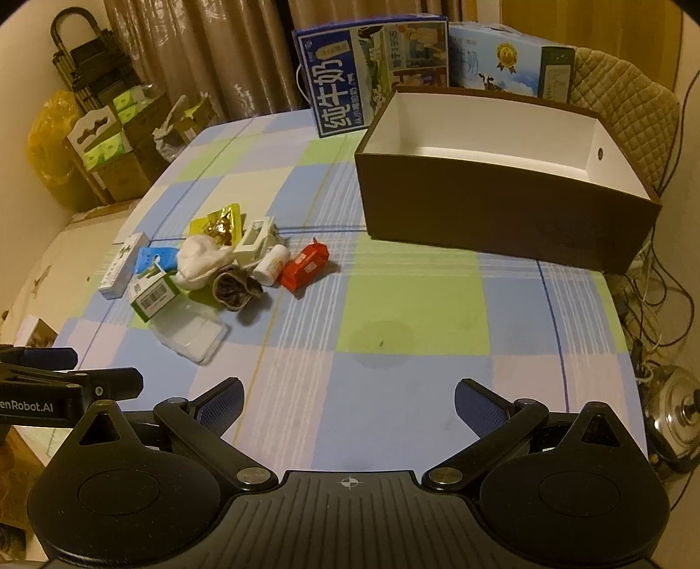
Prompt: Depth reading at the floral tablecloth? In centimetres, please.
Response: No floral tablecloth in this image.

Prompt: Looking at this photo, what's the depth of pixel (92, 386)? In centimetres, please.
Response: 13.2

Prompt: farther from camera: pixel (445, 448) or pixel (323, 358)?
Response: pixel (323, 358)

Prompt: how far away is the small white bottle from the camera in this shot
In centimetres, please.
Response: 36.7

Prompt: Give the pixel coordinates of a checked tablecloth.
Response: (415, 302)

